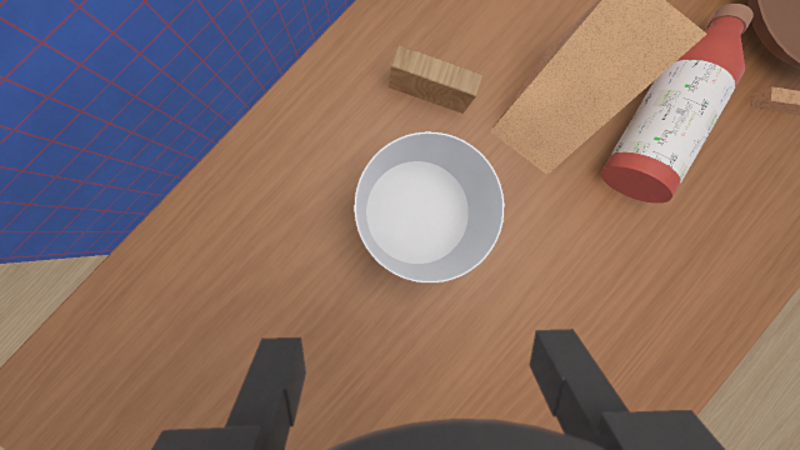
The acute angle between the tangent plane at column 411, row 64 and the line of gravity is 89°.
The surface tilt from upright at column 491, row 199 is 4°.
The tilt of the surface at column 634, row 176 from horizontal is 89°.
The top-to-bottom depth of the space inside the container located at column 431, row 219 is 3 in.
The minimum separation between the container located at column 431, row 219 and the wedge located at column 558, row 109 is 2 in.
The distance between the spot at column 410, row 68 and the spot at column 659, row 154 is 9 in.
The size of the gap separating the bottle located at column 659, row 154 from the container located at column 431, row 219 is 5 in.
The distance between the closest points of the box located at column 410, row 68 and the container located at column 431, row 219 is 2 in.
